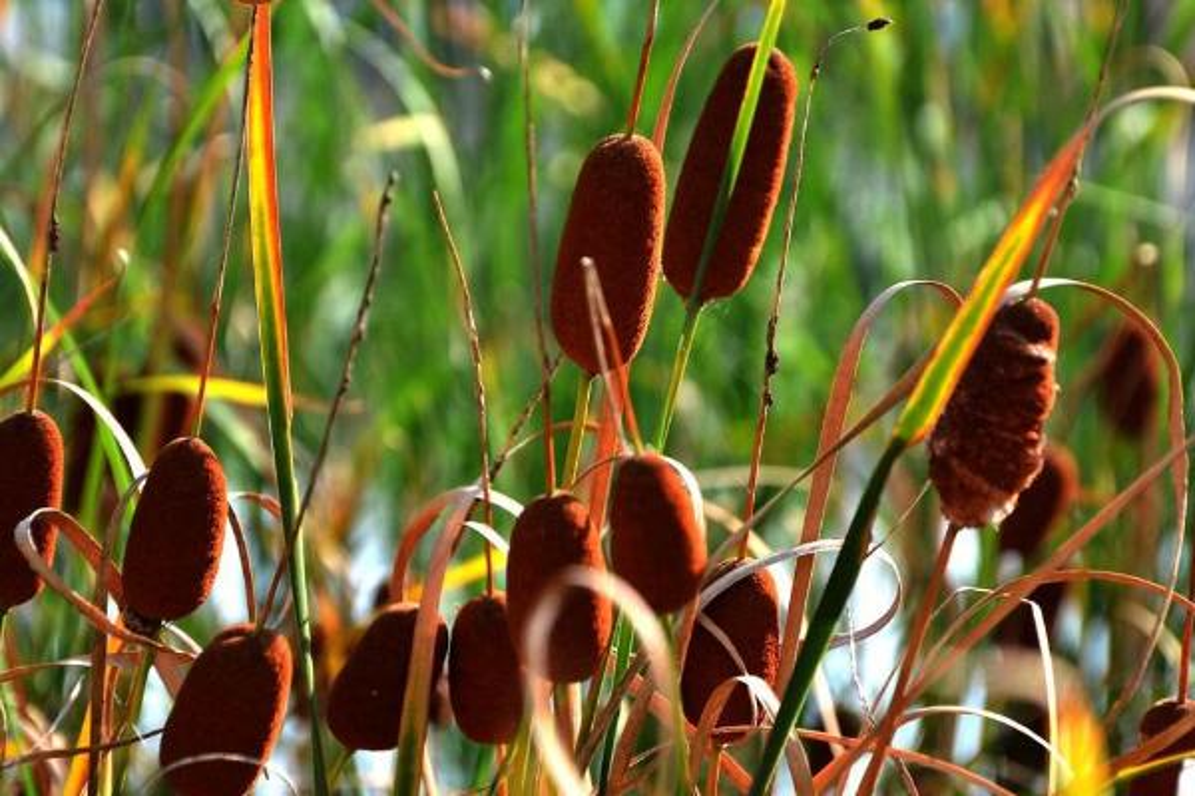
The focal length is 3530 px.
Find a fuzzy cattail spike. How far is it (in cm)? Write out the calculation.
Pixel: (747, 184)
Opposite edges: (700, 299), (773, 48)
Size in the image = √((773 - 700)² + (299 - 48)²) = 261 px
True size ≈ 7.4 cm
Depth = focal length × true size / size in the image = 3530 × 7.4 / 261 = 100.1 cm
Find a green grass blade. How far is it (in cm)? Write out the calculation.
Pixel: (984, 299)
Opposite edges: (905, 438), (1084, 128)
Size in the image = √((1084 - 905)² + (438 - 128)²) = 358 px
True size ≈ 9.4 cm
Depth = focal length × true size / size in the image = 3530 × 9.4 / 358 = 92.7 cm
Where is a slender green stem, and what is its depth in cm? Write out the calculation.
Pixel: (678, 371)
Opposite edges: (658, 448), (696, 303)
Size in the image = √((696 - 658)² + (448 - 303)²) = 150 px
True size ≈ 4.3 cm
Depth = focal length × true size / size in the image = 3530 × 4.3 / 150 = 101.2 cm
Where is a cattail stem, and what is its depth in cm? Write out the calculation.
Pixel: (224, 247)
Opposite edges: (196, 434), (255, 8)
Size in the image = √((255 - 196)² + (434 - 8)²) = 430 px
True size ≈ 12.0 cm
Depth = focal length × true size / size in the image = 3530 × 12.0 / 430 = 98.5 cm
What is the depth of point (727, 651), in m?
1.009
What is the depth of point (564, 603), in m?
0.897
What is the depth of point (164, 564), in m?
0.960
